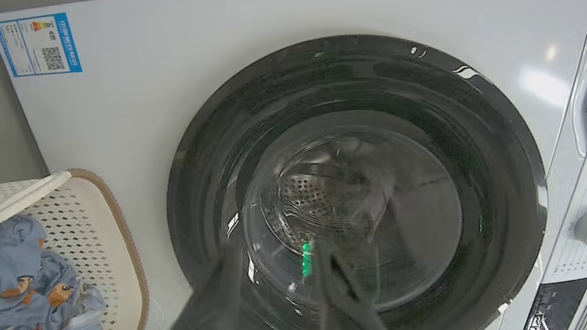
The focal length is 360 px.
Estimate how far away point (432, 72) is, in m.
0.345
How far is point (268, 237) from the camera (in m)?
0.534
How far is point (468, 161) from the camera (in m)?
0.395
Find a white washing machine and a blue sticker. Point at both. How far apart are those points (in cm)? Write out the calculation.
White washing machine: at (408, 113), depth ≈ 38.2 cm
Blue sticker: at (36, 39), depth ≈ 40.5 cm
Offset across the image ≈ 43.2 cm
Depth offset = 40.5 - 38.2 = 2.3 cm
Distance = sqrt(offset across the image^2 + depth offset^2) = sqrt(43.2^2 + 2.3^2) = 43.3 cm
